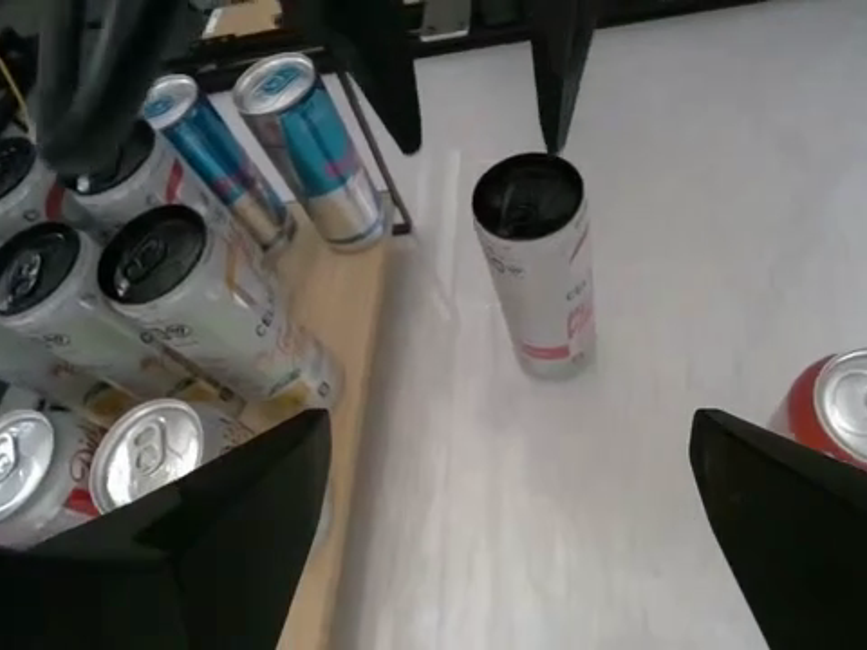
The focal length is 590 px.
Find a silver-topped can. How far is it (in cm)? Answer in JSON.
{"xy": [20, 472], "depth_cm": 26.1}
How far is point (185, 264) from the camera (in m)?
0.25
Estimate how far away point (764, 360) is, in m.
0.38
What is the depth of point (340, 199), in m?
0.39
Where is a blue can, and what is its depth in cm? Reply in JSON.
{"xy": [289, 114], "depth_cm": 32.6}
